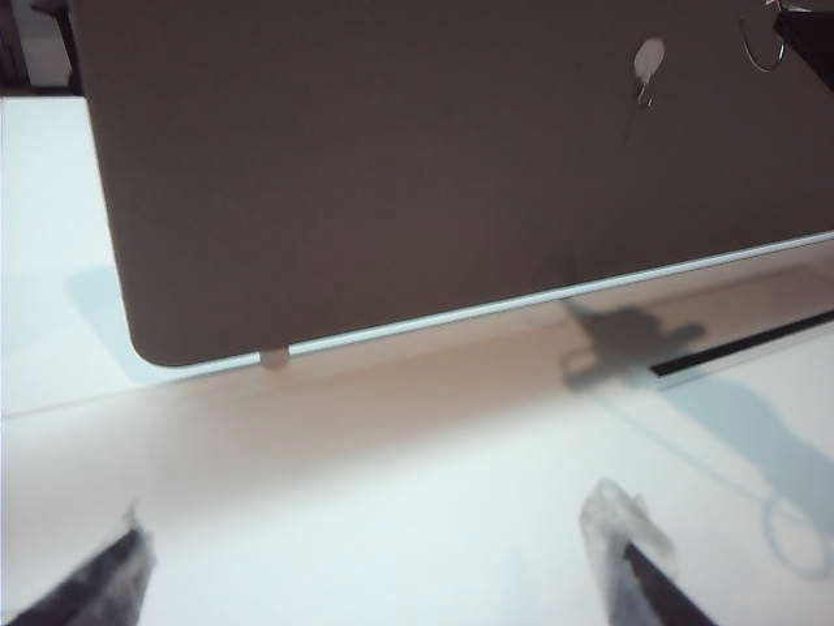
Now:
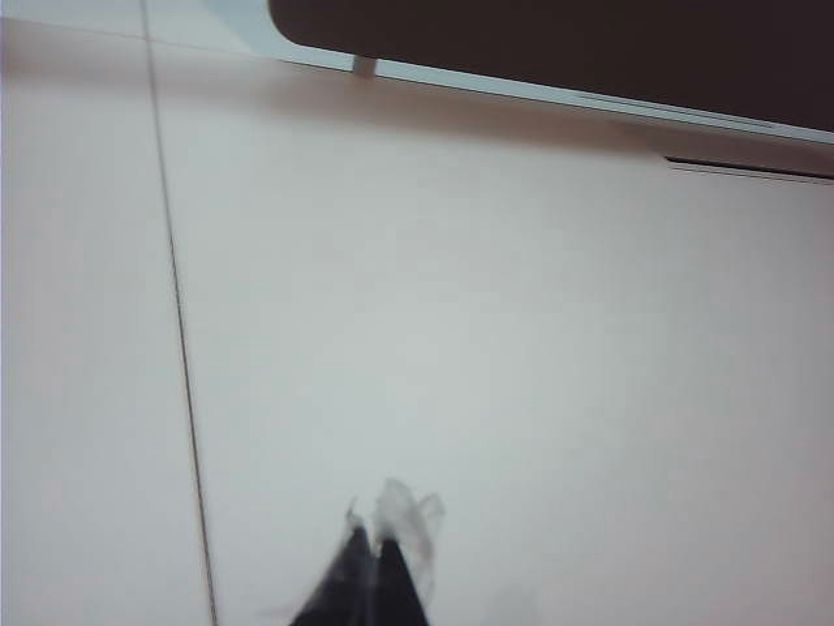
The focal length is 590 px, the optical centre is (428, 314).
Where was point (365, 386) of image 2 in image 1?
out of view
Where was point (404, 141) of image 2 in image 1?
[332, 500]
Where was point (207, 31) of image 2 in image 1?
[72, 361]
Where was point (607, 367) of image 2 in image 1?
out of view
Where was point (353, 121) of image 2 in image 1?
[263, 485]
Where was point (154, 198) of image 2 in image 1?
out of view
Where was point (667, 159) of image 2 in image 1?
[656, 372]
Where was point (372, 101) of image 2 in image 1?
[287, 420]
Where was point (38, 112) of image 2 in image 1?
out of view
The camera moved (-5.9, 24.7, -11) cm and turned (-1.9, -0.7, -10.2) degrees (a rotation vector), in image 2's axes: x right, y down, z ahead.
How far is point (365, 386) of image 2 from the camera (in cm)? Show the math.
Same point in image 1: out of view, so can't triangulate
Estimated depth ≈ 27.7 cm
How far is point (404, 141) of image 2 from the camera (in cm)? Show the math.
Same point in image 1: (332, 500)
Lens distortion: small
Without the rotation = (332, 500) rotated by (1.9, 0.7, 10.2) degrees = (311, 459)
Disparity in y = 459 - 141 = 318 px
Pixels from centre = 459 - 314 = 145 px
Depth = (focal length × move down - pixels from centre × move ahead) / disparity = (590 × 24.7 - 145 × (-11)) / 318 = (14573 - (-1595)) / 318 = 16168 / 318 = 50.8 cm
